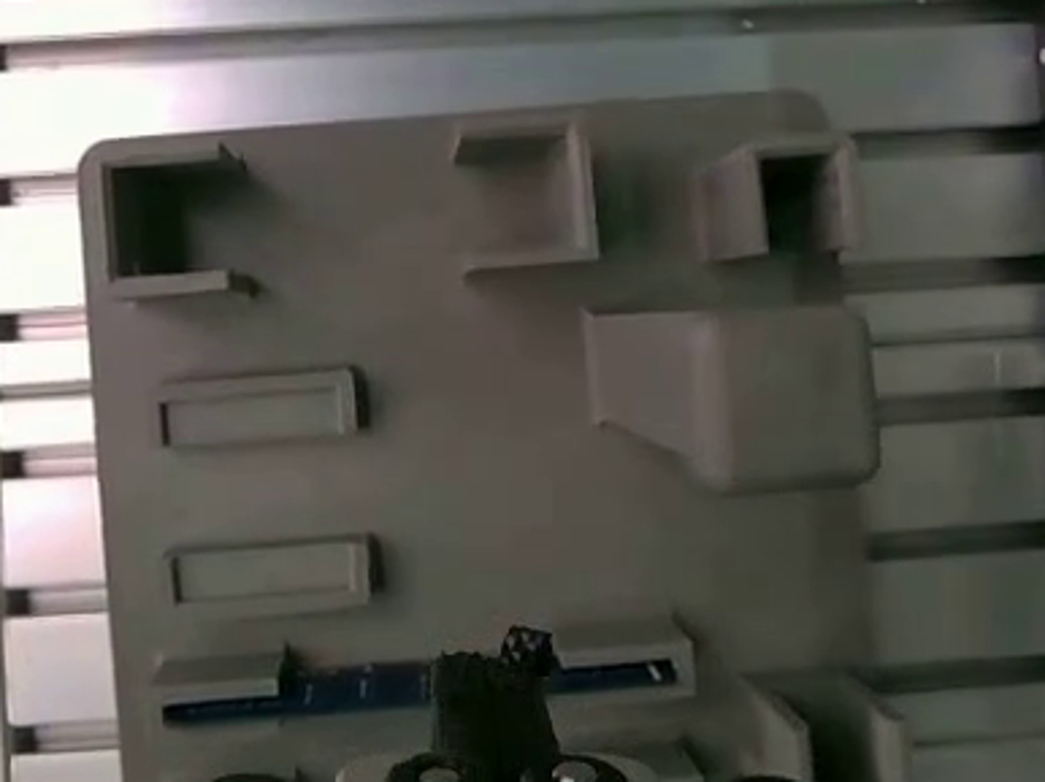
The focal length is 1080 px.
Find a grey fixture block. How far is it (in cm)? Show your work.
Position in the image: (756, 399)
Opposite edges: (728, 308), (736, 489)
Apparent size = √((736 − 728)² + (489 − 308)²) = 181 px
Physical size ≈ 2.9 cm
Depth = focal length × physical size ÷ apparent size = 1080 × 2.9 ÷ 181 = 17.3 cm
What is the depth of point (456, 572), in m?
0.303
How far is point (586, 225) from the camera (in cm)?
27.0
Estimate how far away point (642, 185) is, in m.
0.309
